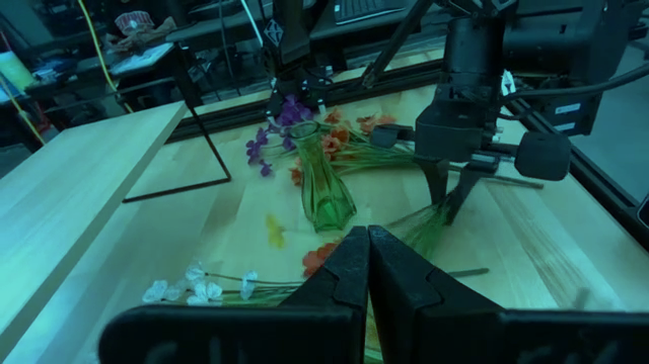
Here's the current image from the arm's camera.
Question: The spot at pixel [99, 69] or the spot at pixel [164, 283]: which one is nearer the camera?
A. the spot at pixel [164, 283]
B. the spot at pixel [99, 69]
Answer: A. the spot at pixel [164, 283]

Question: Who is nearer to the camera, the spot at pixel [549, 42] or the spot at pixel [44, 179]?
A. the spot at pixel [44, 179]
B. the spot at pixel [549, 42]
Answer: B. the spot at pixel [549, 42]

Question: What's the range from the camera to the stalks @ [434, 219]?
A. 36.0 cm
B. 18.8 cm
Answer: A. 36.0 cm

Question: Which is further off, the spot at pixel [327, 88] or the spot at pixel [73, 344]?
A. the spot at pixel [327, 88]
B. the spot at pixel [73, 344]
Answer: A. the spot at pixel [327, 88]

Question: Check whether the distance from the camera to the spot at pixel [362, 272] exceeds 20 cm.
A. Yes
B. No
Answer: B. No

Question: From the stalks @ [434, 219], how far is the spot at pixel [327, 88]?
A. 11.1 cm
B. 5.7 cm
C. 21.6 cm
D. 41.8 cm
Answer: D. 41.8 cm

